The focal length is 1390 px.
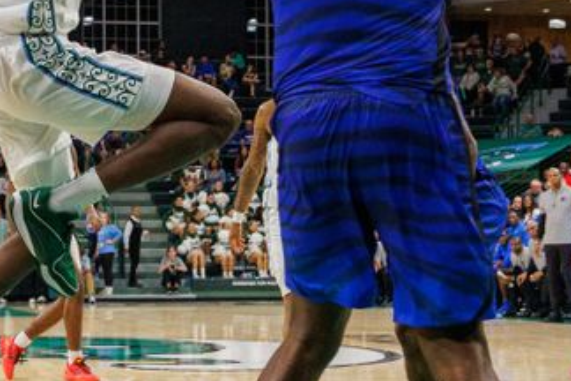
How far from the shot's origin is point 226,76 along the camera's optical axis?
31184mm

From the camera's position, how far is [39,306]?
1898 centimetres

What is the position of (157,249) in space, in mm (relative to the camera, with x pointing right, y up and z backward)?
(-2194, -1015, -23919)

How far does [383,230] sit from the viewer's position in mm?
3391

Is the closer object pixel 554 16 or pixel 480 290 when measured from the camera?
pixel 480 290

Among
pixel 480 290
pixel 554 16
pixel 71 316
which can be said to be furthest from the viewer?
pixel 554 16

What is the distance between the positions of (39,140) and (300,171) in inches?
72.8

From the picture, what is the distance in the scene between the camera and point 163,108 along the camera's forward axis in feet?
15.6

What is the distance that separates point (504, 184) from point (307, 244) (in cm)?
2228

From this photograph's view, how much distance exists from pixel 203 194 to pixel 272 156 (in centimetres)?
1516

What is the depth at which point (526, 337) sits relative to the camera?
47.3 ft

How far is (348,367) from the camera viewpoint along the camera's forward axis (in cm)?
1043

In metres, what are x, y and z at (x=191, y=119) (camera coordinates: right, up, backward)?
(-0.32, 0.24, -4.77)

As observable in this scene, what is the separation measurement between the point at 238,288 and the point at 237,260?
2.13ft

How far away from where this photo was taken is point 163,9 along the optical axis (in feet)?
111

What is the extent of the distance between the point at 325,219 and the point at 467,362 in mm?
476

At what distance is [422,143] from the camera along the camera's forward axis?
11.1 ft

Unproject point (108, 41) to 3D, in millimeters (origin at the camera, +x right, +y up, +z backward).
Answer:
(-4228, 3558, -33006)

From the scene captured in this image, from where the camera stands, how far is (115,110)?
15.4 ft

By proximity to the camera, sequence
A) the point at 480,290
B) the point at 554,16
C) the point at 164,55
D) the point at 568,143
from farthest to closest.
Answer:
the point at 554,16, the point at 164,55, the point at 568,143, the point at 480,290

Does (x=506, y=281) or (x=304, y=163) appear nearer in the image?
(x=304, y=163)

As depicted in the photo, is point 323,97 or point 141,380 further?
point 141,380

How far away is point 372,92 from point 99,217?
59.4 ft
